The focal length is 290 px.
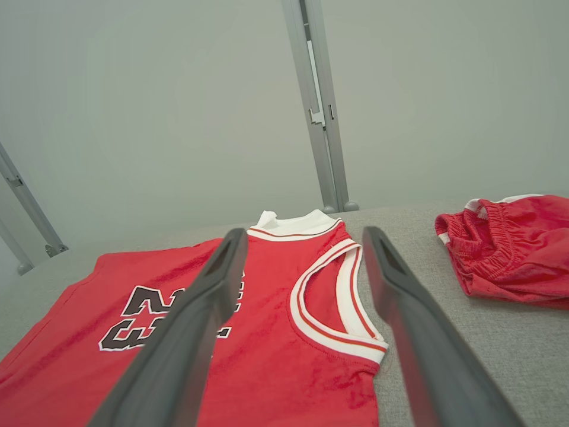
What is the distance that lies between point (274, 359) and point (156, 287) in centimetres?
21.3

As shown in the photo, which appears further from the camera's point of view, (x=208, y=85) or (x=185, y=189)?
(x=185, y=189)

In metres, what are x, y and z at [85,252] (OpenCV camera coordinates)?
(-0.388, 0.077, 0.577)

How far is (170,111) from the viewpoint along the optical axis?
29.13 inches

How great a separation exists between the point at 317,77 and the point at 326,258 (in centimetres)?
47.4

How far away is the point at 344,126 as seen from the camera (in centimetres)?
68.6

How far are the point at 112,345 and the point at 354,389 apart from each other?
0.256 metres

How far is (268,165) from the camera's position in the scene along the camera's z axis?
0.760 meters

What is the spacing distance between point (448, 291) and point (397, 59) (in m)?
0.526

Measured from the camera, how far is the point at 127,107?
75.4 cm

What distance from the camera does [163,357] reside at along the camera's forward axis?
0.063m

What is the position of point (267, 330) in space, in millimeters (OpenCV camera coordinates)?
(-15, 108, 271)

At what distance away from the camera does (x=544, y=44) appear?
0.533 metres

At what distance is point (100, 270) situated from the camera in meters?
0.472

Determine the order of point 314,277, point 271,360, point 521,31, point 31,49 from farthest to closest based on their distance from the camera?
point 31,49
point 521,31
point 314,277
point 271,360

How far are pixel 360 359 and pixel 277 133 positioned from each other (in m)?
0.594

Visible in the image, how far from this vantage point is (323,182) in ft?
2.486

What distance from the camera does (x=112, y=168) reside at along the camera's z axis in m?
0.844

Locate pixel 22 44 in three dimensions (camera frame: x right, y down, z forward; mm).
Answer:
(-661, -427, 720)

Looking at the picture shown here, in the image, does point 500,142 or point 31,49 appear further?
point 31,49

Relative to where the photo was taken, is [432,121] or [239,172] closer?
[432,121]

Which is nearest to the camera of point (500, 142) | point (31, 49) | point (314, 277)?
point (314, 277)

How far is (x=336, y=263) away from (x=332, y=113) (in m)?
0.450
